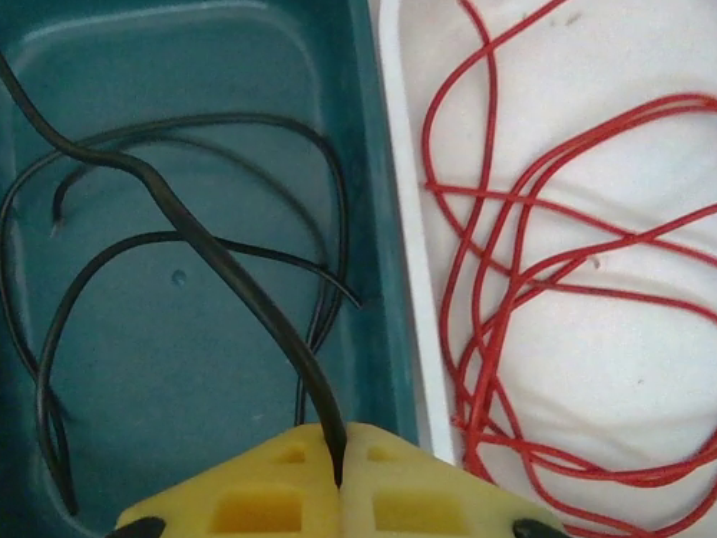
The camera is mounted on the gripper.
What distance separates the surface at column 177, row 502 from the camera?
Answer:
6.7 centimetres.
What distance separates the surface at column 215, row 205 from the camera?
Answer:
22.0 centimetres.
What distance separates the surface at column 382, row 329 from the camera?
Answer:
16.9 centimetres.
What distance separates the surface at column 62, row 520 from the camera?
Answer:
22.0 centimetres.
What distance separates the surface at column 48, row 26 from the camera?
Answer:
21.1 centimetres.
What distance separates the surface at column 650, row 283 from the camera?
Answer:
22.2 centimetres.
